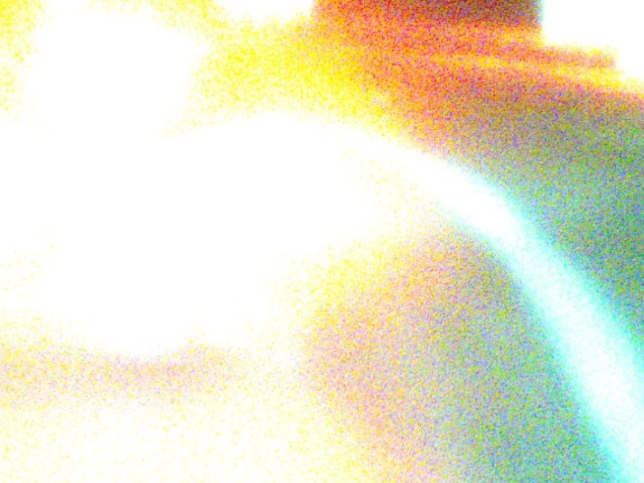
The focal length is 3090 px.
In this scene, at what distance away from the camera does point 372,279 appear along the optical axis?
12792mm

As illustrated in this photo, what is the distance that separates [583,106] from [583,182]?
99cm

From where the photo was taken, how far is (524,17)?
40.4 meters

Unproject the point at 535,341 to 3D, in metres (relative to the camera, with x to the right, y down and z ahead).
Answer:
(1.01, 0.47, 14.68)

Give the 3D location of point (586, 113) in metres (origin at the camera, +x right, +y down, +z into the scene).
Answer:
(3.46, -1.67, 40.44)

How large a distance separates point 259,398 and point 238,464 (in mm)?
1713

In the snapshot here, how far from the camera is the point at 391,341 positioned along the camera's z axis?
41.9ft

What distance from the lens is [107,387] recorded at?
42.4 feet

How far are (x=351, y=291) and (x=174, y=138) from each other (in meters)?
0.96

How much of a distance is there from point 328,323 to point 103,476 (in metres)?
2.29

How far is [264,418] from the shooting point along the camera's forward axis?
12.2 meters

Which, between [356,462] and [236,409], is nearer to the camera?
[356,462]

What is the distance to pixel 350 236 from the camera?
1280cm

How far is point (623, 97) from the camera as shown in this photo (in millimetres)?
40391

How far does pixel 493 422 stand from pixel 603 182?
28.8 meters

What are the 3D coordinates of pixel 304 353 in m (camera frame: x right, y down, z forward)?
(-0.07, 0.46, 12.84)

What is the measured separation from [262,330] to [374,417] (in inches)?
37.7

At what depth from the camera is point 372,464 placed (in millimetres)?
10996

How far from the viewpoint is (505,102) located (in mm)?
40454
